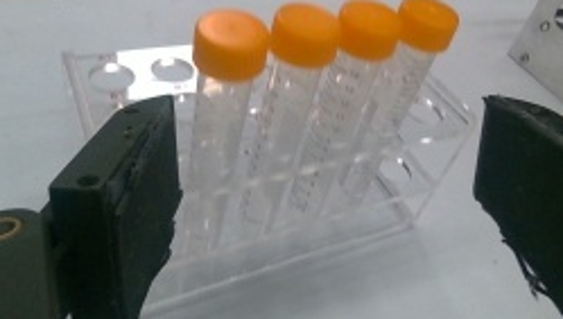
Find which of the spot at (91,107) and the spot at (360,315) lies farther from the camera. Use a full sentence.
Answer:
Of the spot at (91,107) and the spot at (360,315), the one with the larger depth is the spot at (360,315).
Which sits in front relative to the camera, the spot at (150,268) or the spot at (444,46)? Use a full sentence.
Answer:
When the spot at (150,268) and the spot at (444,46) are compared by distance to the camera, the closer is the spot at (150,268).
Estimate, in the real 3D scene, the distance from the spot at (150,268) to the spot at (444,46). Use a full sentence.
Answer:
The estimated distance from the spot at (444,46) to the spot at (150,268) is 12cm.
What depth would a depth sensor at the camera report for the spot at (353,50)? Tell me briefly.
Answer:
The spot at (353,50) sits 15cm from the camera.
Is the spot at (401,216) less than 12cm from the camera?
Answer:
no
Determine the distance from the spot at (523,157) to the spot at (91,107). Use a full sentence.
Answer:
Measured point to point, the spot at (523,157) and the spot at (91,107) are 14cm apart.
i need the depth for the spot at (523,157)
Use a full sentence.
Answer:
From the viewpoint of this photo, the spot at (523,157) is 9cm away.
